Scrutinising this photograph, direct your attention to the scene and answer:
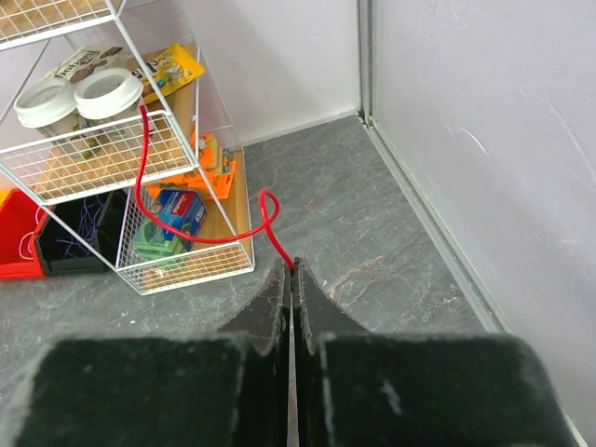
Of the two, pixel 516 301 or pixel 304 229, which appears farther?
pixel 304 229

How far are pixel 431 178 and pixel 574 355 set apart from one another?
0.322 metres

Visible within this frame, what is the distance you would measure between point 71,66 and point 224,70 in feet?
0.912

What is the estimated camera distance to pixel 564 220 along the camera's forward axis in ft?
1.152

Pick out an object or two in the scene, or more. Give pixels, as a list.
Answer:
- red cable (199, 240)

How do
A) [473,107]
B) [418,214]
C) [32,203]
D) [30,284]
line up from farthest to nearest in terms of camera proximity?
1. [32,203]
2. [30,284]
3. [418,214]
4. [473,107]

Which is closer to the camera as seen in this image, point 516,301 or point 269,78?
point 516,301

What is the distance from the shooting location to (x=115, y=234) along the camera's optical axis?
0.646m

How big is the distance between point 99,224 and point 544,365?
683 millimetres

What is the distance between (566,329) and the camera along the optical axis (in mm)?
391

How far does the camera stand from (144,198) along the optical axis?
2.272ft

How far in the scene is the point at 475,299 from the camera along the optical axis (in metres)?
0.512

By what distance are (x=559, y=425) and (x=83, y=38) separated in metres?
0.766

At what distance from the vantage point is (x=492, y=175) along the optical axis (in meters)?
0.448

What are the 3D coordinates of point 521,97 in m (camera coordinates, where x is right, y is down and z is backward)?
(0.227, -0.127, -0.362)

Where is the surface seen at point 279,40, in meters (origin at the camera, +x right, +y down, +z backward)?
(-0.031, -0.349, -0.688)

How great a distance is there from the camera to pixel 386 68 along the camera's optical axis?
0.679m

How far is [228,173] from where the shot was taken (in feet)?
2.361
